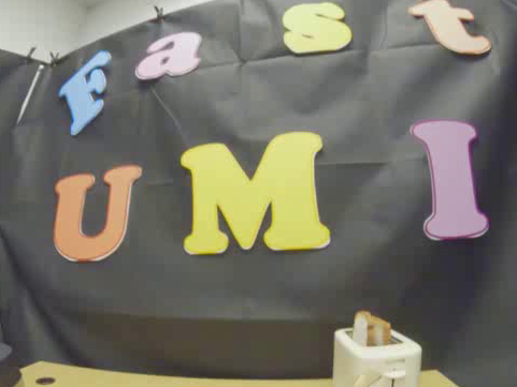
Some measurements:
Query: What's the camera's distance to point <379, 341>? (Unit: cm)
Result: 55.0 cm
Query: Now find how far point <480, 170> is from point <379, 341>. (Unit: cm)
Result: 48.5 cm
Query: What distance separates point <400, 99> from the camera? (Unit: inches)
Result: 31.7 in
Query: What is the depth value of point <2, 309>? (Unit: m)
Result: 0.939 m
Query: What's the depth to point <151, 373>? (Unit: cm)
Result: 79.4 cm
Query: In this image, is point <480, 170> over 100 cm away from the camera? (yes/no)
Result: no
